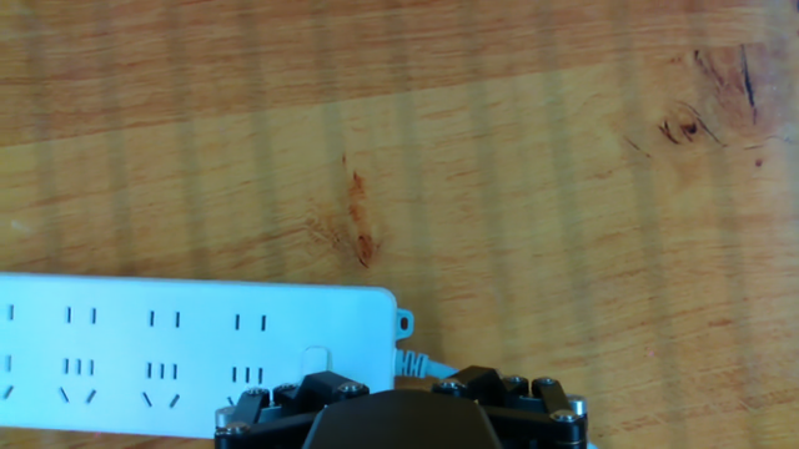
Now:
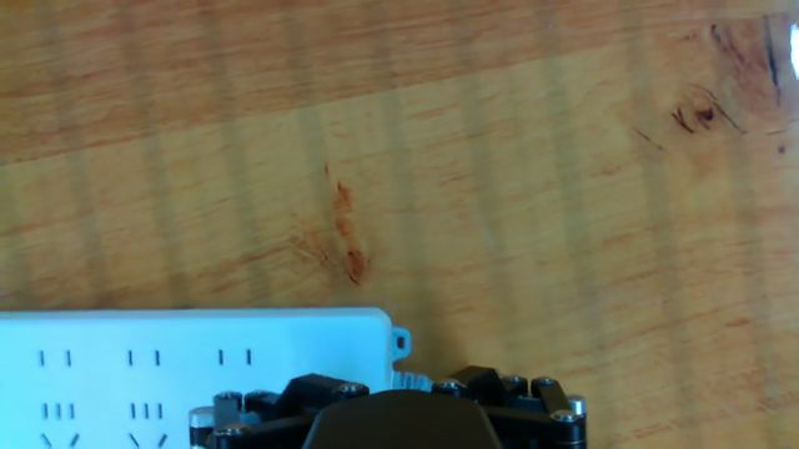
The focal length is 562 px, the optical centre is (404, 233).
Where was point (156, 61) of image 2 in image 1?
[198, 56]
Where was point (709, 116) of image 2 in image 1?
[693, 130]
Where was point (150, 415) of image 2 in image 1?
[165, 375]
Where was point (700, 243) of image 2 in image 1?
[685, 245]
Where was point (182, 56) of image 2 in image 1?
[222, 53]
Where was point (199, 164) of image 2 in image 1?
[227, 148]
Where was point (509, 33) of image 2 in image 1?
[515, 47]
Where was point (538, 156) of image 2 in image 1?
[538, 157]
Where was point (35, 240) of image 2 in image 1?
[68, 210]
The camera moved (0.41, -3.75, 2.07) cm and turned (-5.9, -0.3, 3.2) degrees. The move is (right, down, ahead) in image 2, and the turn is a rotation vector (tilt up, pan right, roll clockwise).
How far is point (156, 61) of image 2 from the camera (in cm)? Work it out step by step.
Match in image 1: (198, 56)
Lens distortion: small
With the camera's turn undone = (198, 56) rotated by (5.9, 0.3, -3.2) degrees = (182, 3)
Shift in y = 3 - 61 = -58 px
Pixels from centre = 3 - 233 = -230 px
Depth = (focal length * move down - pixels from centre * move ahead) / shift = (562 * (-3.75) - (-230) * 2.07) / (-58) = (-2107.5 - (-476.1)) / (-58) = -1631.4 / (-58) = 28.1 cm
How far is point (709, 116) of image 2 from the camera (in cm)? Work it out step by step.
Match in image 1: (693, 130)
Lens distortion: small
With the camera's turn undone = (693, 130) rotated by (5.9, 0.3, -3.2) degrees = (696, 52)
Shift in y = 52 - 116 = -64 px
Pixels from centre = 52 - 233 = -181 px
Depth = (focal length * move down - pixels from centre * move ahead) / shift = (562 * (-3.75) - (-181) * 2.07) / (-64) = (-2107.5 - (-374.67)) / (-64) = -1732.83 / (-64) = 27.1 cm
